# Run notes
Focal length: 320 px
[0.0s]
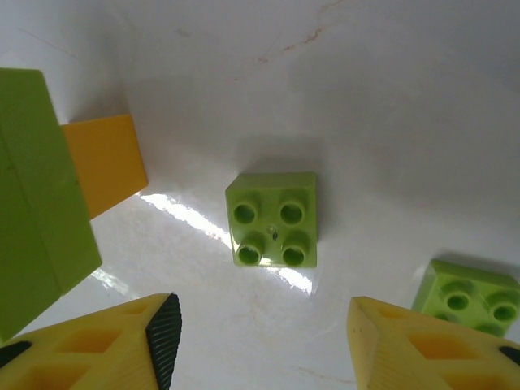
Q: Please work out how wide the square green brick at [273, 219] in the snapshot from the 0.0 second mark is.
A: Something like 3.1 centimeters.
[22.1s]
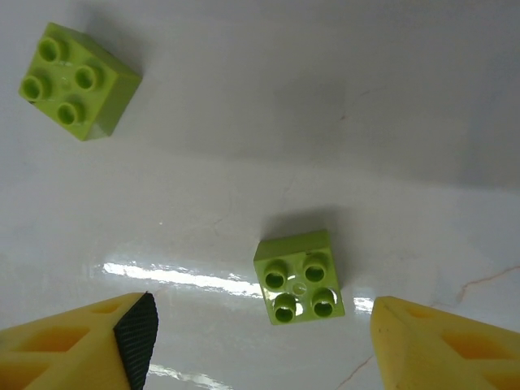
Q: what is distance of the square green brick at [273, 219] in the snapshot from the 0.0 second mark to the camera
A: Around 11.2 centimeters.
